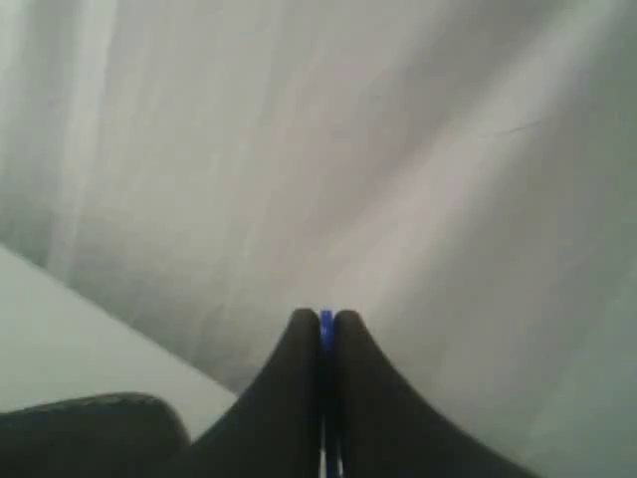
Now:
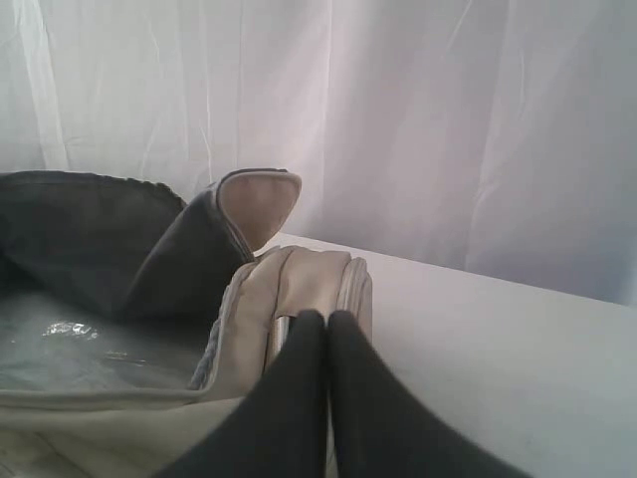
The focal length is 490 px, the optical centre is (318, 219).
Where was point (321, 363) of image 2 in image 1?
on the gripper
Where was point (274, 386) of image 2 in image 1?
on the gripper
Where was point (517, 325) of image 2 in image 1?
out of view
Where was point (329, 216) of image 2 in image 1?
hidden
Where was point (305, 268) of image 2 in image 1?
out of view
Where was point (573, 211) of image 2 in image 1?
out of view
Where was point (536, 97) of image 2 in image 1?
[623, 364]
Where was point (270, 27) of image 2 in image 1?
[331, 193]
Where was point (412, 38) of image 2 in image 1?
[493, 257]
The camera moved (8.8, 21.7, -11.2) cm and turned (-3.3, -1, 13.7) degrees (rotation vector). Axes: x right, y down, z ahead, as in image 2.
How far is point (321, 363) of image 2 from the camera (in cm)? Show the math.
Same point in image 1: it moves with the camera, so can't triangulate
Estimated depth ≈ 9.3 cm
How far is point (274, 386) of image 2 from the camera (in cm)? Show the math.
Same point in image 1: it moves with the camera, so can't triangulate
Estimated depth ≈ 8.3 cm
